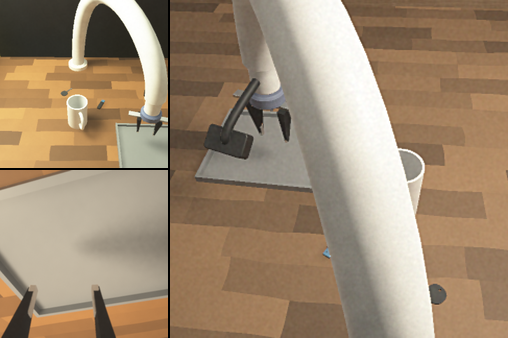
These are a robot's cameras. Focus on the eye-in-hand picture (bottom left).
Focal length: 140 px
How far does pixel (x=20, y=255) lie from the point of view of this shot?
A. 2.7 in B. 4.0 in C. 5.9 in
C
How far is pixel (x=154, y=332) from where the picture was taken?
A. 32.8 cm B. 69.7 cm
A
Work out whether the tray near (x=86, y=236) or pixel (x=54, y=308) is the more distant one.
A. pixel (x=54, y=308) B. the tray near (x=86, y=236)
A
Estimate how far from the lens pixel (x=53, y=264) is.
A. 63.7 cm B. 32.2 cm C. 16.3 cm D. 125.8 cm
C
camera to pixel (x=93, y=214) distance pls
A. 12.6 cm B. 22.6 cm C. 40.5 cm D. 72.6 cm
A
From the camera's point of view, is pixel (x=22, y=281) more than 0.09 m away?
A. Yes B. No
A
